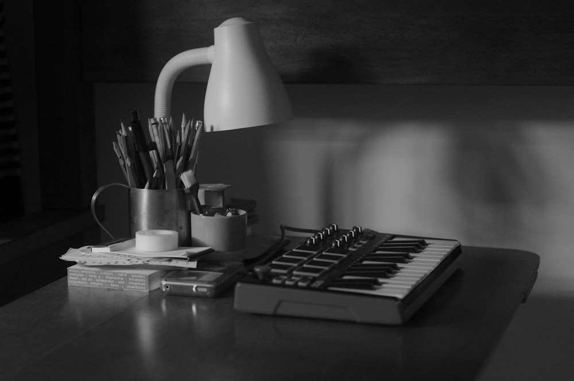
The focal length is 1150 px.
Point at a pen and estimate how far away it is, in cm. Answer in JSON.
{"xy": [140, 143], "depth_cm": 154.4}
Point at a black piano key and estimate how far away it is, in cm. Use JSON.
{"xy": [375, 266], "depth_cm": 139.0}
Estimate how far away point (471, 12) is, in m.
1.674
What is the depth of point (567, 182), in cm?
180.9
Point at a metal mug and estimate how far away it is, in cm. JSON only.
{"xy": [155, 211], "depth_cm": 153.7}
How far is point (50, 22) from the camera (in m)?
1.903
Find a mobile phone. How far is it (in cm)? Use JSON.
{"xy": [202, 279], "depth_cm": 141.4}
